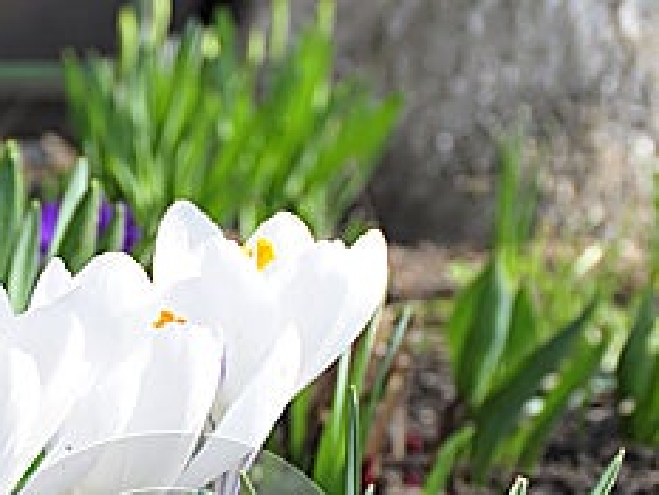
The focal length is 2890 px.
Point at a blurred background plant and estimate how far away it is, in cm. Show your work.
Pixel: (521, 332)
Edges: (513, 470), (521, 148)
Span in pixels = √((521 - 513)² + (470 - 148)²) = 322 px
True span ≈ 10.3 cm
Depth = focal length × true span / span in pixels = 2890 × 10.3 / 322 = 92.4 cm
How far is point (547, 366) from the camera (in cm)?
87.0
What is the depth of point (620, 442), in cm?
98.4
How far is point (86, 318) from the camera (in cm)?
46.6
